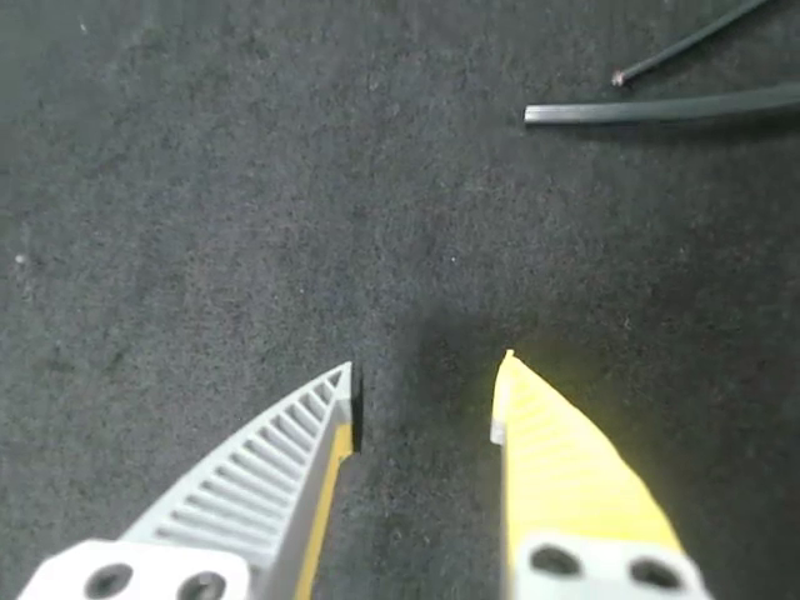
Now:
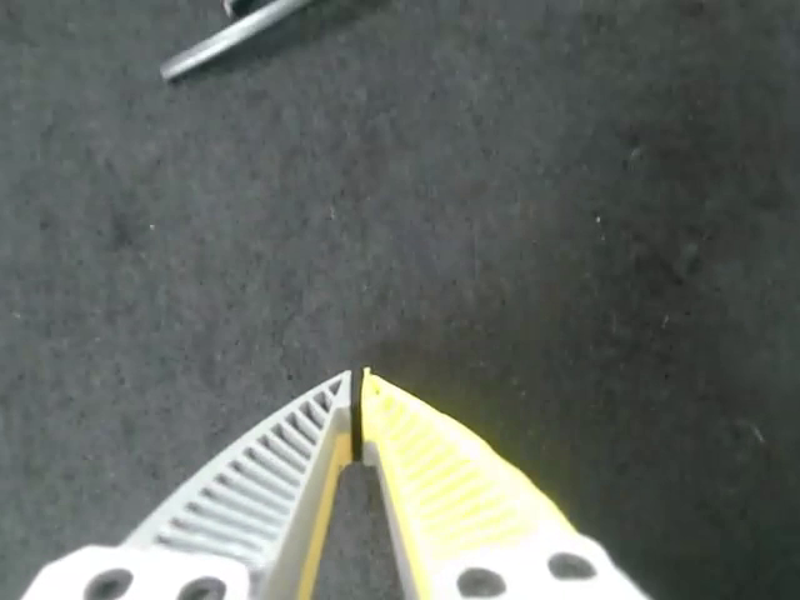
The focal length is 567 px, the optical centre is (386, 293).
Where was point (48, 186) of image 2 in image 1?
[371, 178]
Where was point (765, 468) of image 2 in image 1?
out of view
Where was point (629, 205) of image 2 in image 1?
out of view
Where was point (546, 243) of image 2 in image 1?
out of view
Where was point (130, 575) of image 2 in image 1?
on the gripper
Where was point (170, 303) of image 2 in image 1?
[445, 335]
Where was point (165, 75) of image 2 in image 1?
[528, 118]
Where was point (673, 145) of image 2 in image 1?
out of view
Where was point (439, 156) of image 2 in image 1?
[747, 307]
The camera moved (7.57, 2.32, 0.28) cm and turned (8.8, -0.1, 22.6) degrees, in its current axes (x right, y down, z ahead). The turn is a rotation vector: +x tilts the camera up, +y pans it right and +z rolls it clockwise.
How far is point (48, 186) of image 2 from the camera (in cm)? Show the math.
Match in image 1: (371, 178)
Lens distortion: small
With the camera's turn undone = (371, 178) rotated by (-8.8, 0.1, -22.6) degrees = (347, 278)
Shift in x = 347 - 48 = 299 px
Pixels from centre = 347 - 386 = -39 px
Depth = (focal length × move right - pixels from centre × move ahead) / shift = (567 × 7.57 - (-39) × 0.28) / 299 = (4292.19 - (-10.92)) / 299 = 4303.11 / 299 = 14.4 cm
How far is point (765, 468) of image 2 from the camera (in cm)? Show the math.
Match in image 1: out of view, so can't triangulate
Depth by eye ≈ 12.7 cm
